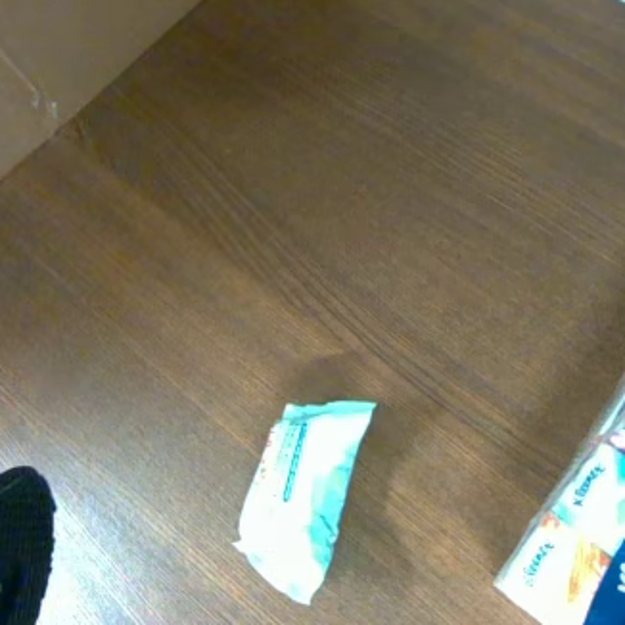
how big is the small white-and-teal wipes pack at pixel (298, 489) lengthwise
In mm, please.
111

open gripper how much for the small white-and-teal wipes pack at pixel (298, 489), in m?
0.059

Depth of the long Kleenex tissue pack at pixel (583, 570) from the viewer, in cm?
34.7

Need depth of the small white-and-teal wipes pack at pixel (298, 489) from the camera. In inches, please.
15.3

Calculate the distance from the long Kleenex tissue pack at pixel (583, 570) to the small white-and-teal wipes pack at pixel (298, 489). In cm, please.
17.5

